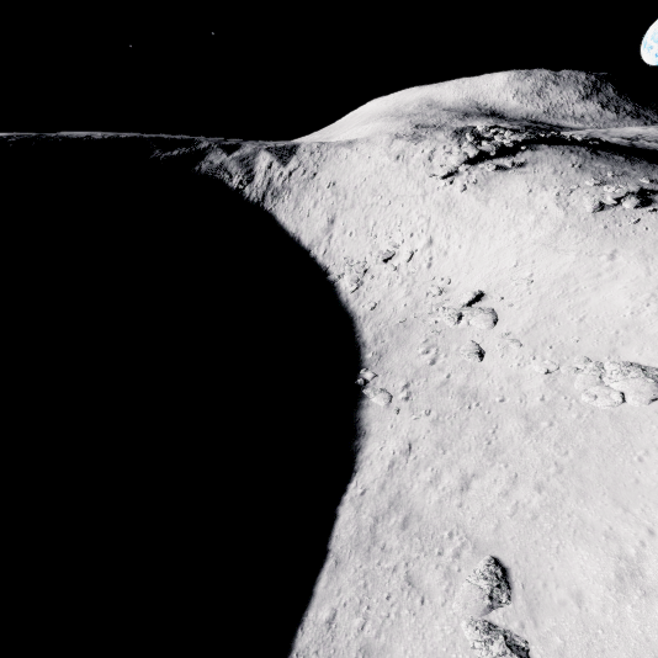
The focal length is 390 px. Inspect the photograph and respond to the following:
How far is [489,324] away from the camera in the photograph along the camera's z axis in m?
22.0

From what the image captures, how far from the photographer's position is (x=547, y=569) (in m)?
9.71

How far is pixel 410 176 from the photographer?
1448 inches

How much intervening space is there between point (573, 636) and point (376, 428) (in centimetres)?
1033

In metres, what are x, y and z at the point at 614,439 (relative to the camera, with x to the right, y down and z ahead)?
(9.59, 3.69, 12.81)

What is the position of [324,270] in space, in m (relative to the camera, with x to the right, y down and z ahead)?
(-0.24, -4.91, 33.35)

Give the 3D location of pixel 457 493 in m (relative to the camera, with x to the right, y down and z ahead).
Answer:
(4.40, 5.56, 13.06)

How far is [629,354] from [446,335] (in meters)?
8.89

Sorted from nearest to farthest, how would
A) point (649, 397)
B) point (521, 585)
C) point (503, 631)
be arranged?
point (503, 631) < point (521, 585) < point (649, 397)

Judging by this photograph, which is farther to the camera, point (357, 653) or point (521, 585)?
point (521, 585)

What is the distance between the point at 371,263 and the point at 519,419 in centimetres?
1915

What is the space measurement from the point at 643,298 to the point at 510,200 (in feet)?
47.7

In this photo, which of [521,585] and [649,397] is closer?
[521,585]

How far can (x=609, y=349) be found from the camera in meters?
17.1

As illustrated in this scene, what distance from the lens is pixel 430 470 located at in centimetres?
1452

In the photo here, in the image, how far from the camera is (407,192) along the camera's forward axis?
117 ft

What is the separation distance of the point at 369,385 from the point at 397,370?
5.91 feet

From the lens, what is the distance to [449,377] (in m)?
19.7

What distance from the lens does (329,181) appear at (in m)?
40.2

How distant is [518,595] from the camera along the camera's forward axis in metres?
9.33

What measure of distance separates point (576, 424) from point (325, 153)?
126ft

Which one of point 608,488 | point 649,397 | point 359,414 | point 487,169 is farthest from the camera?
point 487,169
